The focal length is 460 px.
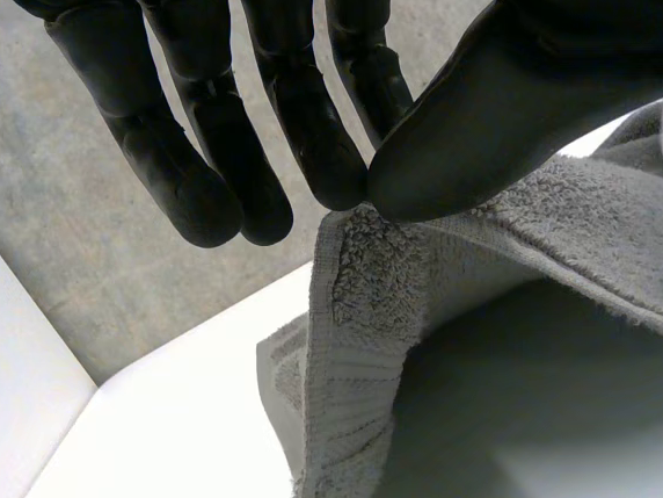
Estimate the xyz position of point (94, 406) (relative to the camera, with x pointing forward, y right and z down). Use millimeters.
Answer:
(624, -325, 216)

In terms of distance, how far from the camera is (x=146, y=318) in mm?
730

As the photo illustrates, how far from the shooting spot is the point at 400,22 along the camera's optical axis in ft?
2.41

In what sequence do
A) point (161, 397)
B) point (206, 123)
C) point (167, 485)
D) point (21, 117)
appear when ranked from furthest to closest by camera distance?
1. point (21, 117)
2. point (161, 397)
3. point (167, 485)
4. point (206, 123)

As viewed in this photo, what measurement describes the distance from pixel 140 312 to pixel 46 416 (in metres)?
0.20

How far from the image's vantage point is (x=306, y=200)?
0.75 metres

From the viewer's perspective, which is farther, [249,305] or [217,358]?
[249,305]

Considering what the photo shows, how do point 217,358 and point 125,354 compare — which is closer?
point 217,358

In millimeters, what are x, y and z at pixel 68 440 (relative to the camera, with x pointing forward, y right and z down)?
(556, -321, 234)

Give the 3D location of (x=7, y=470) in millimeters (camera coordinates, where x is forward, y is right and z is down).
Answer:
(472, -335, 230)

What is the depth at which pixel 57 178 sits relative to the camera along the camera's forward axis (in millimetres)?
675

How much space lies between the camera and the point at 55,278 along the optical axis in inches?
27.33

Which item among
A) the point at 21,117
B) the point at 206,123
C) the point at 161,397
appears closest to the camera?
the point at 206,123

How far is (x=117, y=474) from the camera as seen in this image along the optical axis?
40.9 centimetres

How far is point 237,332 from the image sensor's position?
622 millimetres

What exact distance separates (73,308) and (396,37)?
0.67 meters

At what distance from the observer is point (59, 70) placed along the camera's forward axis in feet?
2.14

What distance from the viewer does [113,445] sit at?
1.553ft

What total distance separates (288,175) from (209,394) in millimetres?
383

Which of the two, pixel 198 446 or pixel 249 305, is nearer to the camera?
pixel 198 446

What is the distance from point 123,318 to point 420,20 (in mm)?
679

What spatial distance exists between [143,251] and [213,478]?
468 millimetres

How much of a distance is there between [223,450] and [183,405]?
0.14 metres
